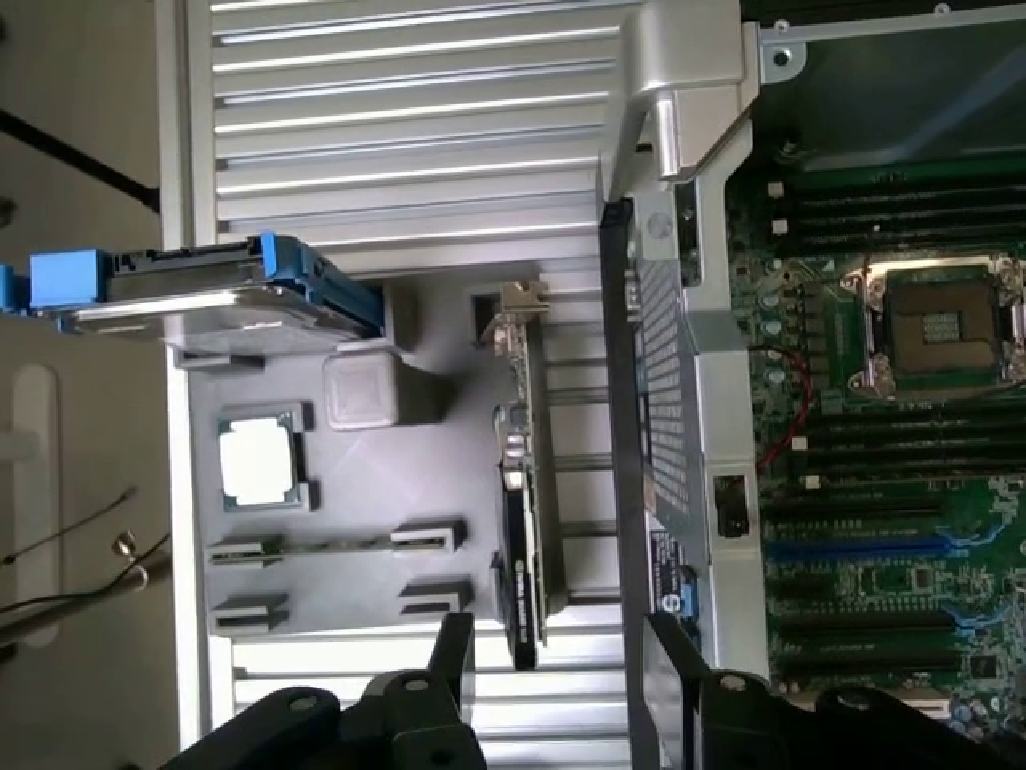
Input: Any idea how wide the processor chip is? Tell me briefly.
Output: 5.7 cm
